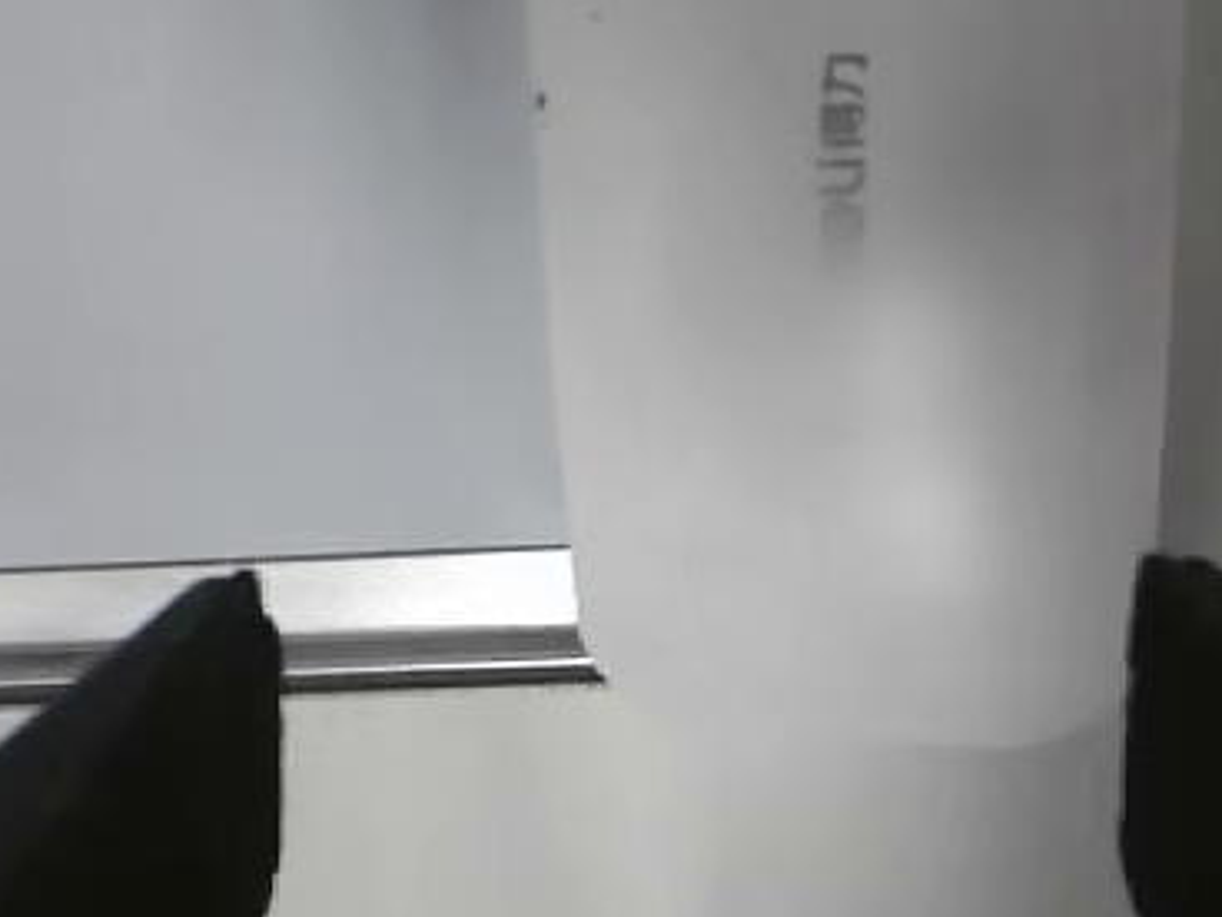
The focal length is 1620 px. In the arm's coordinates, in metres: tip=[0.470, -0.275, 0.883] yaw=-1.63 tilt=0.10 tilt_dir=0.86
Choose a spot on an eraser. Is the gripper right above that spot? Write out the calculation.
Eraser: pixel (855, 197)
Going straight down, the gripper lands at: (724, 422)
Offset right in the picture ≈ 0.013 m
Offset up in the picture ≈ 0.024 m
Picture right, in the arm's axes = (cos(yaw), sin(yaw)) = (cos(-1.63), sin(-1.63)) = (-0.059, -0.998)
Picture up, in the arm's axes = (-sin(yaw), cos(yaw)) = (0.998, -0.059)
Move = offset right × picture right + offset up × picture up = 0.013 × (-0.059, -0.998) + 0.024 × (0.998, -0.059) = (0.023, -0.014) m
Goal = tip + move = (0.470, -0.275) + (0.023, -0.014) = (0.493, -0.289) m
Distance to move = √(0.023² + (-0.014)²) = 0.027 m
Lined up (within 0.02 m)? 0.027 ≥ 0.02, so no
